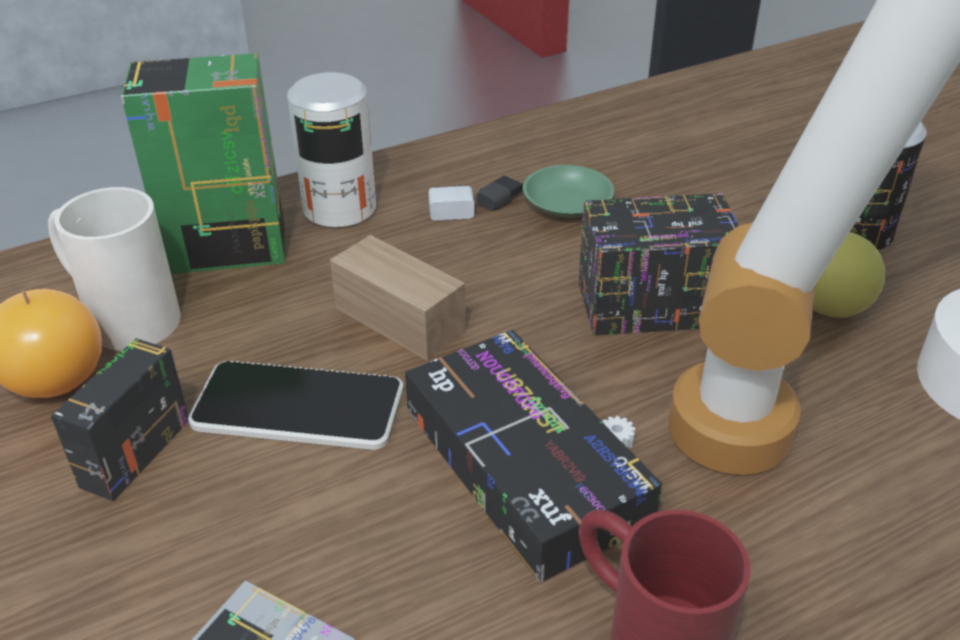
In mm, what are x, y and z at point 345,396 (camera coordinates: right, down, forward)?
(-96, 54, 712)

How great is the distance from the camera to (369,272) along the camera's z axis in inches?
29.87

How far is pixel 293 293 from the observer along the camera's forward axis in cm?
81.9

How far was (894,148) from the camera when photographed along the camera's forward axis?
0.516 m

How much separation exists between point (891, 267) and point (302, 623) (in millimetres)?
570

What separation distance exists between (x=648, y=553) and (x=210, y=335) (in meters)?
0.394

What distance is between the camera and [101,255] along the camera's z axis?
70.8 centimetres

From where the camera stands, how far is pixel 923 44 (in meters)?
0.474

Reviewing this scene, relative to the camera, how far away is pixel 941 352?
70.1 cm

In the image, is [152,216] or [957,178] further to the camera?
[957,178]

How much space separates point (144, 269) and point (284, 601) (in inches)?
11.04

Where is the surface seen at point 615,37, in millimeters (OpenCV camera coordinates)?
(409, -852, 3013)

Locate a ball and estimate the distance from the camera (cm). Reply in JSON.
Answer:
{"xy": [850, 279], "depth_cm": 74.6}

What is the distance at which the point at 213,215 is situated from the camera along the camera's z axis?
81.0 centimetres

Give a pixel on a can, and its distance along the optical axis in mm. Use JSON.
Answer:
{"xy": [333, 149], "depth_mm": 837}

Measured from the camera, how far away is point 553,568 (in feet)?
1.953

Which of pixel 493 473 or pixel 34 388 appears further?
pixel 34 388

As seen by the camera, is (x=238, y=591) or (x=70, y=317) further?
(x=70, y=317)

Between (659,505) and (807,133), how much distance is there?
0.251m
